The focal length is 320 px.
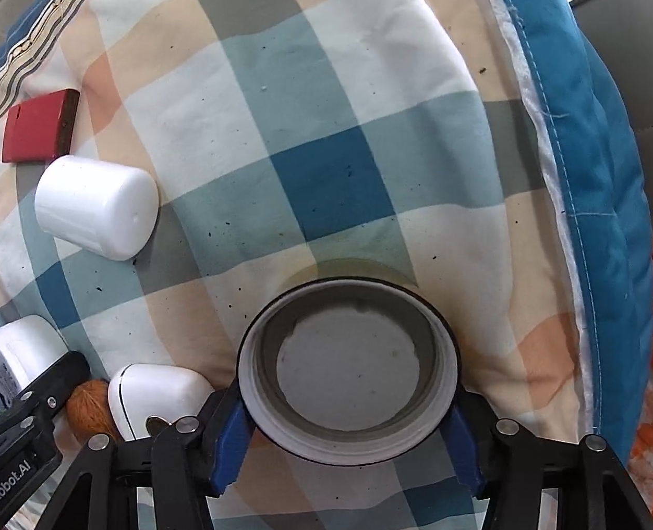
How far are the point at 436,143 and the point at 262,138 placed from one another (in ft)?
0.153

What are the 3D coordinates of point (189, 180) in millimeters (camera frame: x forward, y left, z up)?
(90, 42, 26)

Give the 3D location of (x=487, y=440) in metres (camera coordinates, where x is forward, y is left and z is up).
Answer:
(0.063, -0.039, -0.043)

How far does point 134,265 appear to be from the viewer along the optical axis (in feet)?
0.314

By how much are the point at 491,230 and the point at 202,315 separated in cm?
8.9

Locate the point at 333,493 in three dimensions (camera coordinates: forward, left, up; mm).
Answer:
(102, -1, -88)

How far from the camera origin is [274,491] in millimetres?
103

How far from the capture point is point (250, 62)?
7.8cm

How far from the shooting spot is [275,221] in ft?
0.291

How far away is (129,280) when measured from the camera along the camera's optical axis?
9.6 cm

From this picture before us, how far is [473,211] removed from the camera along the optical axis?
0.078 m

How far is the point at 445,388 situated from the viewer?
0.081 meters

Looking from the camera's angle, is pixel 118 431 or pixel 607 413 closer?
pixel 607 413

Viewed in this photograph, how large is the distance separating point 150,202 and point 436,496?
0.492 feet

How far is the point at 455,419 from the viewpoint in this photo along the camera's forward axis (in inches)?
3.08

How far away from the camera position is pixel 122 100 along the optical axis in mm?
88

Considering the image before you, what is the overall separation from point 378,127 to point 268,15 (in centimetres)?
4.8

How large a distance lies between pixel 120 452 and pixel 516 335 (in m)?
0.119
